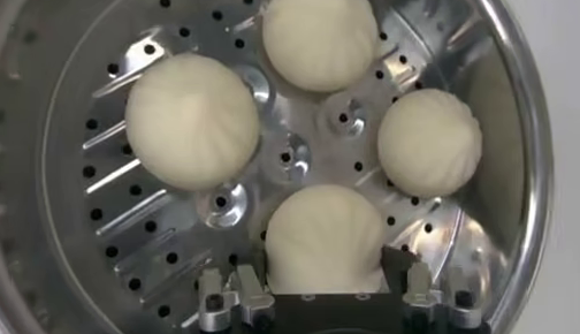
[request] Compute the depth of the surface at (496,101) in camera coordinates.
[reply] Approx. 23.9 cm
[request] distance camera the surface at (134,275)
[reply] Approx. 22.7 cm
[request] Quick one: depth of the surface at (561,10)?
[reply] Approx. 36.5 cm
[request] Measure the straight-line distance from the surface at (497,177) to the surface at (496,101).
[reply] Approx. 4.9 cm
